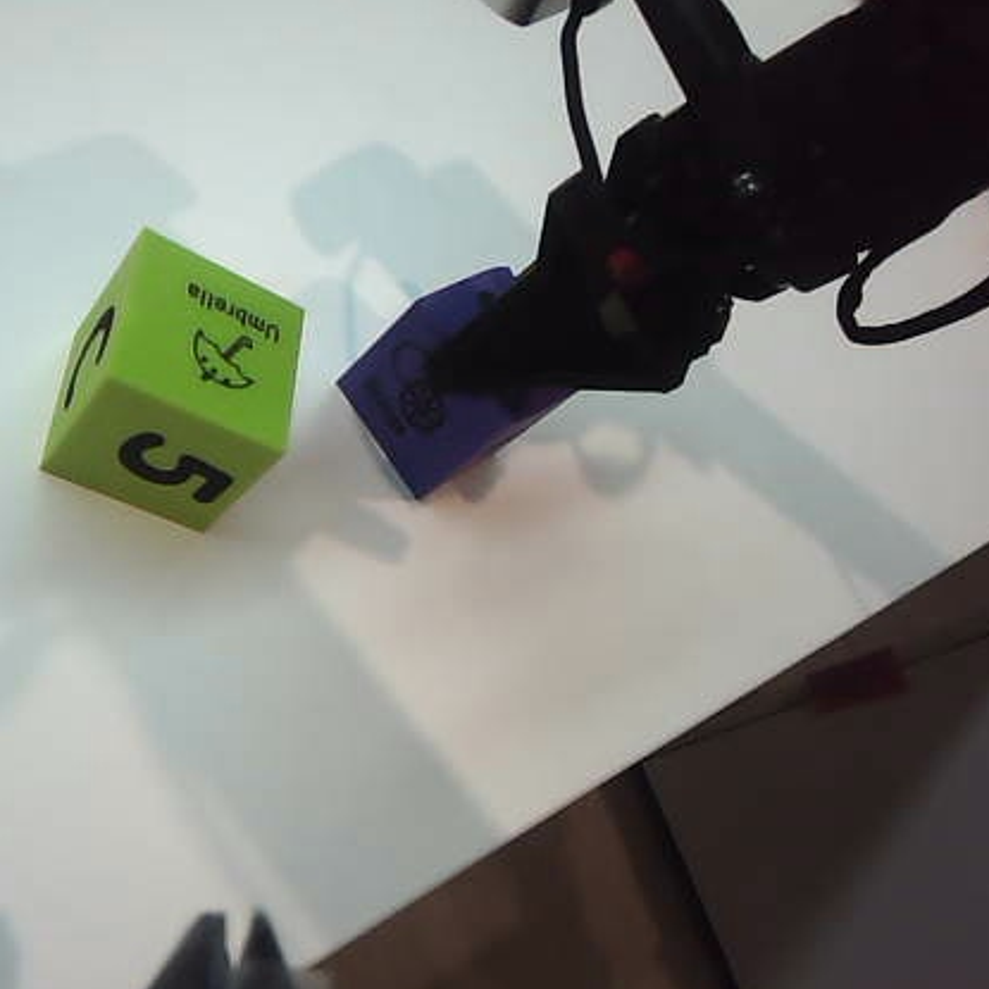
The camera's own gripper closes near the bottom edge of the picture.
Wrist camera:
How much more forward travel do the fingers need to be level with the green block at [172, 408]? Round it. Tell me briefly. About 7 inches.
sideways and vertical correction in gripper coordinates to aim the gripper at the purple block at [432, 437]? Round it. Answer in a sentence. The gripper should go 1 inch to the right and 3 inches down.
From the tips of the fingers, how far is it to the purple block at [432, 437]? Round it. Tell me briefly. approx 11 inches
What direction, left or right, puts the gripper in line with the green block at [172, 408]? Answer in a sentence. It's left for the green block at [172, 408].
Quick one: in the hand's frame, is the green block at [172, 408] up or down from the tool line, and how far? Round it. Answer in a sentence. The up/down offset of the green block at [172, 408] from the tool axis, in the tool frame, is 1 inch down.
